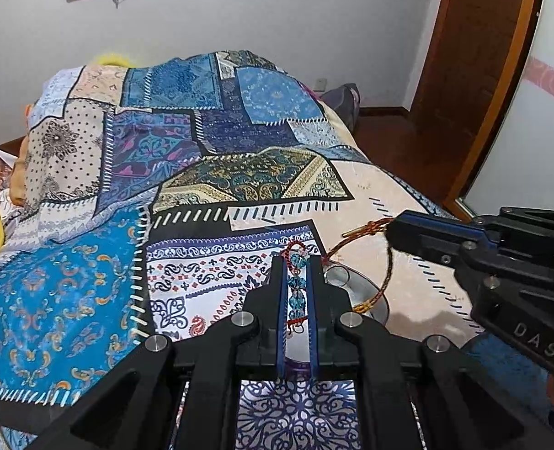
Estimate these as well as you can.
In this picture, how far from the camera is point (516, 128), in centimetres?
Roughly 75.2cm from the viewpoint.
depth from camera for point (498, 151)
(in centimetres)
The depth is 86.8cm.
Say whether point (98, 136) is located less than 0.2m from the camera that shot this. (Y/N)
N
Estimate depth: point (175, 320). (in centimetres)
Estimated at 20.7cm.
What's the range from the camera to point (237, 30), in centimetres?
It's roughly 116.6cm from the lens.
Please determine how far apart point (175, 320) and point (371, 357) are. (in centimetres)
Looks like 18.3cm.
